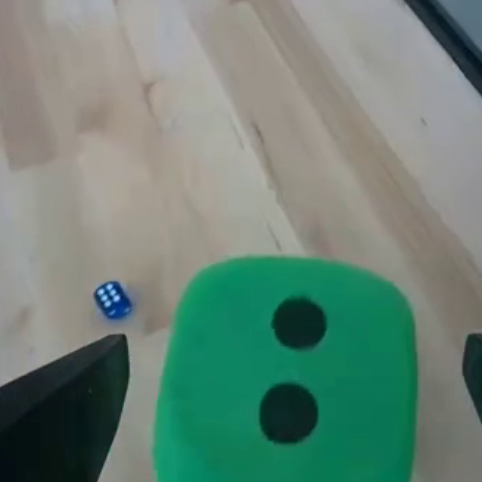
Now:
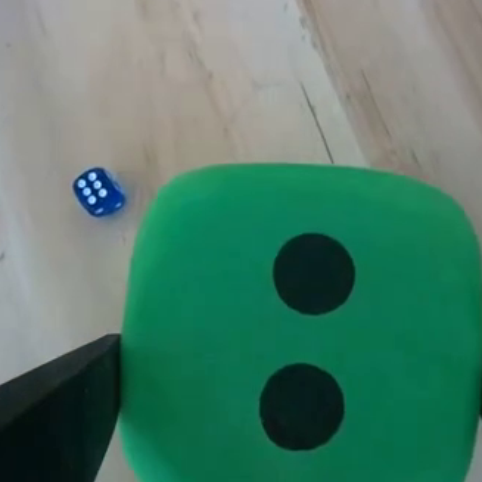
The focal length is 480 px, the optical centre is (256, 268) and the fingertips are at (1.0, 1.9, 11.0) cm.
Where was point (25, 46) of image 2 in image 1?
[67, 199]
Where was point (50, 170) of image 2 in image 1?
[76, 282]
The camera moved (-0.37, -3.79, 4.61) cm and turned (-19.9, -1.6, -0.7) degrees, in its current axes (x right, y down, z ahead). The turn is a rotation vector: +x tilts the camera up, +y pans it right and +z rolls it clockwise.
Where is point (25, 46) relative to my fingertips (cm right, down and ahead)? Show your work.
Same point in image 1: (67, 199)
Lens distortion: small
Without the rotation = (67, 199) rotated by (19.9, 1.6, 0.7) degrees = (63, 11)
Shift in x = 63 - 25 = 38 px
Pixels from centre = 63 - 256 = -193 px
Depth = (focal length * move right - pixels from centre * move ahead) / shift = (480 * (-0.37) - (-193) * 4.61) / 38 = (-177.6 - (-889.73)) / 38 = 712.13 / 38 = 18.7 cm
Right of the camera ~ -9.1 cm
Down from the camera ~ -8.8 cm
From the fingertips = (right, down, depth) - fingertips = (-9.1, -8.8, 18.7) - (1.0, 1.9, 11.0) = (-10.1, -10.7, 7.7) cm
Between the fingers? no
